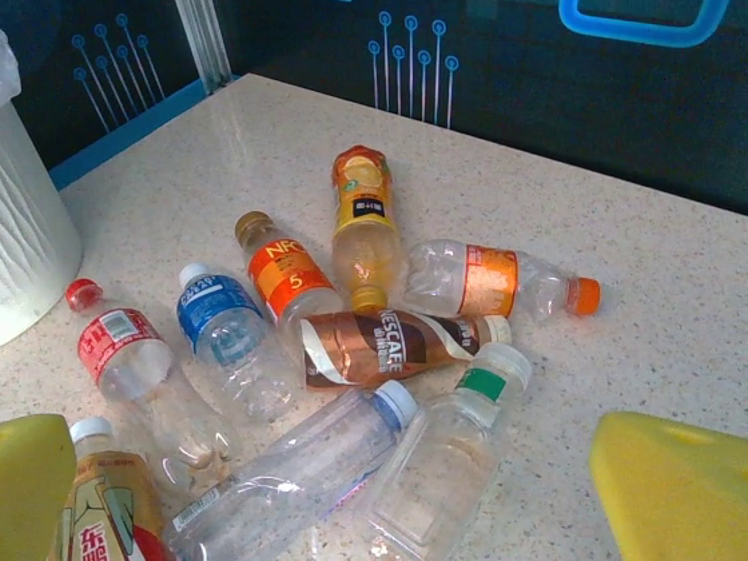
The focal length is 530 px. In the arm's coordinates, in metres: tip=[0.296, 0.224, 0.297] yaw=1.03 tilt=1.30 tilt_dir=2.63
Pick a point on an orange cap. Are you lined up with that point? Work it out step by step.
Orange cap: at (583, 290)
Where the gripper would land if lowered straight down: below the picture
Error right in the picture ≈ 0.178 m
Error up in the picture ≈ 0.240 m
Picture right, in the arm's axes = (cos(yaw), sin(yaw)) = (cos(1.03), sin(1.03)) = (0.515, 0.857)
Picture up, in the arm's axes = (-sin(yaw), cos(yaw)) = (-0.857, 0.515)
Move = error right × picture right + error up × picture up = 0.178 × (0.515, 0.857) + 0.240 × (-0.857, 0.515) = (-0.114, 0.276) m
Target = tip + move = (0.296, 0.224) + (-0.114, 0.276) = (0.182, 0.500) m
Length of the move = √((-0.114)² + 0.276²) = 0.299 m
Lined up (within 0.02 m)? 0.299 ≥ 0.02, so no
